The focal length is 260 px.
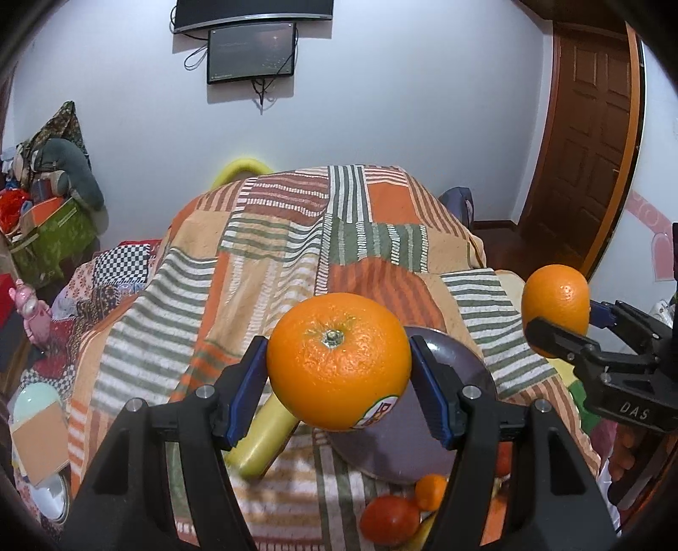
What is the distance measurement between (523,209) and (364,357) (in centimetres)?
237.5

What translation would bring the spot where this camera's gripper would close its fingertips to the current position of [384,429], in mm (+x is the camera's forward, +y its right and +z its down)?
(96, 45, 123)

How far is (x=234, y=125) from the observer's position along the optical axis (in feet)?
3.365

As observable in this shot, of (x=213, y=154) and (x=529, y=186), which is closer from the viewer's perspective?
(x=213, y=154)

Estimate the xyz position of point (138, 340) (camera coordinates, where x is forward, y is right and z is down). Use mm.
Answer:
(247, -253, 85)

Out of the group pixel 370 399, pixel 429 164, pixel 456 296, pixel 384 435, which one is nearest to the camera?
pixel 370 399

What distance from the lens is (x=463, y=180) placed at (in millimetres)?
1567

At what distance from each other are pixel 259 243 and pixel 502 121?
1.854 meters

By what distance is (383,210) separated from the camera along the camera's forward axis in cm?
56.7

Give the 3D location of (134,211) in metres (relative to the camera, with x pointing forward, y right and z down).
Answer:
(1.084, -1.135, -0.341)

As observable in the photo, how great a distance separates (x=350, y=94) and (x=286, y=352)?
134.8 centimetres

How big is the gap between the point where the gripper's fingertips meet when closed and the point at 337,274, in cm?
28.9

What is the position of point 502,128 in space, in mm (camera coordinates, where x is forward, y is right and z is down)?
(1363, 1149, -1024)

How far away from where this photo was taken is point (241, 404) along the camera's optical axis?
73 mm

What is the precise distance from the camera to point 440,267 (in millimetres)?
493

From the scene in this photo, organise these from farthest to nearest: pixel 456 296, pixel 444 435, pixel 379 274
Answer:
pixel 379 274, pixel 456 296, pixel 444 435

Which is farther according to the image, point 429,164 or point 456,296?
point 429,164

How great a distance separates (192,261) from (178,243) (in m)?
0.045

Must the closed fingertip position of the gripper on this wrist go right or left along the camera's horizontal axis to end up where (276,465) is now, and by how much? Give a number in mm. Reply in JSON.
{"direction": "left", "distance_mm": 59}

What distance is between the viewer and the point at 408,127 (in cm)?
125.5

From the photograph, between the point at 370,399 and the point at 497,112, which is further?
the point at 497,112

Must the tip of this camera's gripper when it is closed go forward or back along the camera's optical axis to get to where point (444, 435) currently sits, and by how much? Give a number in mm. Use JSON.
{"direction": "back", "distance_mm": 69}

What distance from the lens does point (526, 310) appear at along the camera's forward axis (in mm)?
137

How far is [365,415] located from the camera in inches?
3.37

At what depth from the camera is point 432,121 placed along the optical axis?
1256 millimetres

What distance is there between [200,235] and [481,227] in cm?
205.3

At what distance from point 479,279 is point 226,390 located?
45.0cm
